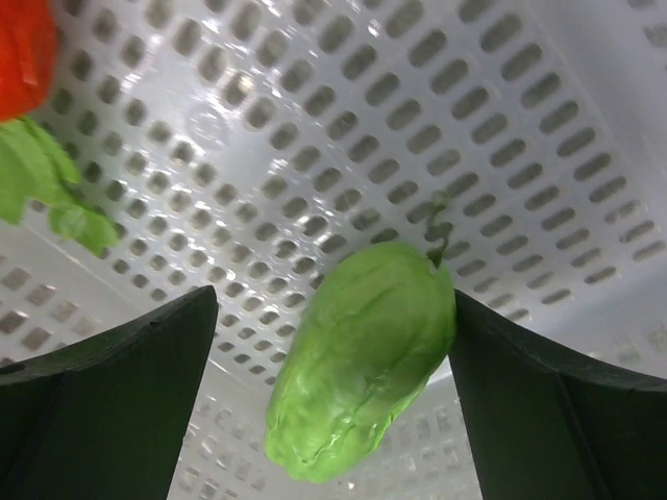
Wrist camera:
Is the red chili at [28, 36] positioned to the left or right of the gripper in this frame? Left
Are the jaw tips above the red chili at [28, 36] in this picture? No
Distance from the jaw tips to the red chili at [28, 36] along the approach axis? 1.8 cm
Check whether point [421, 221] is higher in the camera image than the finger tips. Yes
